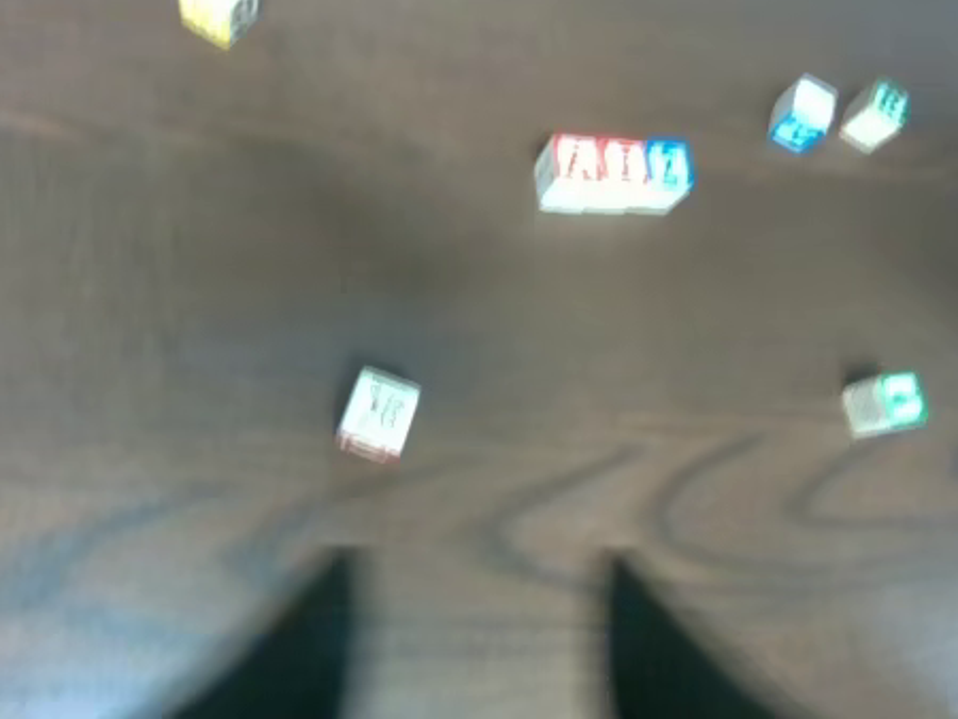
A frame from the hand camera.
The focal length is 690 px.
the block at x=801, y=113 camera distance ... 46.9 centimeters.
the block at x=801, y=113 width, estimated ... 3.9 centimeters.
